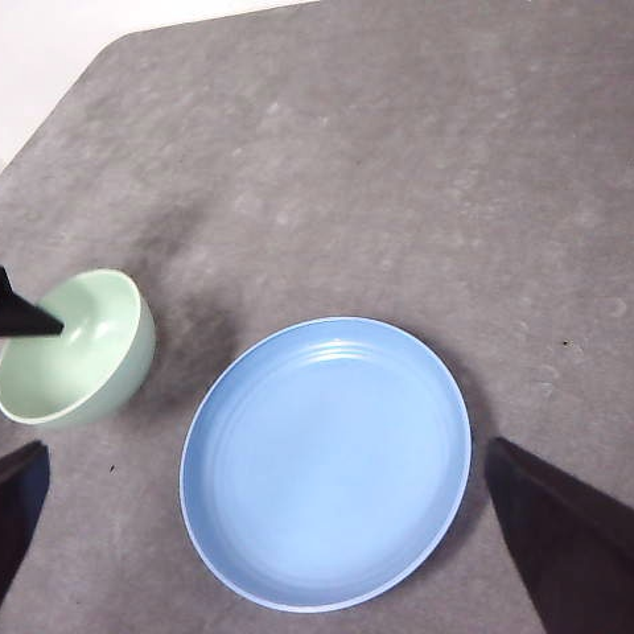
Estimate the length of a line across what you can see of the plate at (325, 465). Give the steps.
Real size ≈ 19.4 cm
Opposite edges: (181, 464), (468, 464)
Size in pixels = 468 - 181 = 287 px
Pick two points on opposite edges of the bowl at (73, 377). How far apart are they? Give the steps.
Real size ≈ 13.3 cm
Opposite edges: (13, 421), (139, 294)
Size in pixels = √((139 - 13)² + (421 - 294)²) = 179 px
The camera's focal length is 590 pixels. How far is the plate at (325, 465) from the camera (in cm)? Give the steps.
Distance from the camera = focal length · real size / size in pixels = 590 · 19.4 / 287 = 39.9 cm
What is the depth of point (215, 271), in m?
0.569
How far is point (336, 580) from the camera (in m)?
0.353
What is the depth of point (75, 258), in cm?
68.0
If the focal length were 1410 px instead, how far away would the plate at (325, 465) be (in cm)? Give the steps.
Distance from the camera = focal length · real size / size in pixels = 1410 · 19.4 / 287 = 95.3 cm
